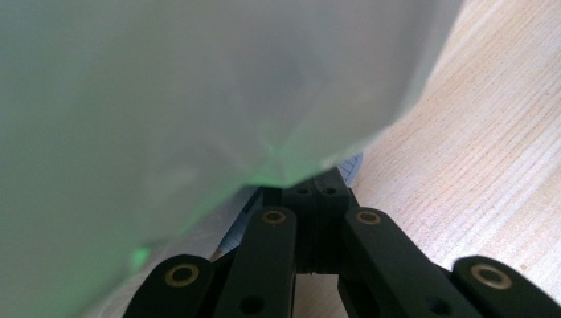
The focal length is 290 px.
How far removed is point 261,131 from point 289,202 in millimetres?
39

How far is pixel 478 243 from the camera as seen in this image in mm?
107

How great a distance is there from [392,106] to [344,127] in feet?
0.079

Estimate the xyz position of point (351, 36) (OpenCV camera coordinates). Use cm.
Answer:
(3.1, -5.4, 12.5)

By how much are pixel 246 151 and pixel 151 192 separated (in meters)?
0.039

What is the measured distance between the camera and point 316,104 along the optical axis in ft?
0.375

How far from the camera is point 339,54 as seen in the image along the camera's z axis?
12.4cm

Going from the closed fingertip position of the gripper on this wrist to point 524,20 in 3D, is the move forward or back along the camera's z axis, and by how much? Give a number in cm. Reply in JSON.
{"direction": "forward", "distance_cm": 2.1}

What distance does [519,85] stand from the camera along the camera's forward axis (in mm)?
124

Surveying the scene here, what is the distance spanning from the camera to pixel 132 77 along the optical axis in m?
0.121

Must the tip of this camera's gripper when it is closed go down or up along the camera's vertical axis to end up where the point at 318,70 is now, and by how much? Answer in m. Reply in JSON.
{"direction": "up", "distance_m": 0.045}

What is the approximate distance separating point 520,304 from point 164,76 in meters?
0.128

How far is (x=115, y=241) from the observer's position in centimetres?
10.5

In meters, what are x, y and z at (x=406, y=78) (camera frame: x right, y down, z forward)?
(0.053, -0.034, 0.120)

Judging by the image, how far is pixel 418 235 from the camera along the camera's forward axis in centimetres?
11.0

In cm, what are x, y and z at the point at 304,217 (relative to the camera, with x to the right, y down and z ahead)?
(0.7, 1.6, 8.0)

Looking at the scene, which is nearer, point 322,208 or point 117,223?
point 322,208

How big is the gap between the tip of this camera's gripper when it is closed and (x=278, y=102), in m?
0.032

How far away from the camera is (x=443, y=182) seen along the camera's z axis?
116 mm

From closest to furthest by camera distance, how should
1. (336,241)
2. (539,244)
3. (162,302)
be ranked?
(162,302) → (336,241) → (539,244)

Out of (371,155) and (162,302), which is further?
(371,155)

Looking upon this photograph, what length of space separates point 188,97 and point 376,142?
7.9 centimetres

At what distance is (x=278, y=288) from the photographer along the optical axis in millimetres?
47

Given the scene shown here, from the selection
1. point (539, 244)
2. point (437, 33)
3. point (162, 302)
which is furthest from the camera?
point (437, 33)

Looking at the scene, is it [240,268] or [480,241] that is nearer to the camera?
[240,268]

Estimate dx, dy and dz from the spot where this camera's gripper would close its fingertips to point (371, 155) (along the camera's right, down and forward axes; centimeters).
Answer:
(2.8, -0.9, 0.7)

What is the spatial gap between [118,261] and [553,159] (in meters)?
0.171
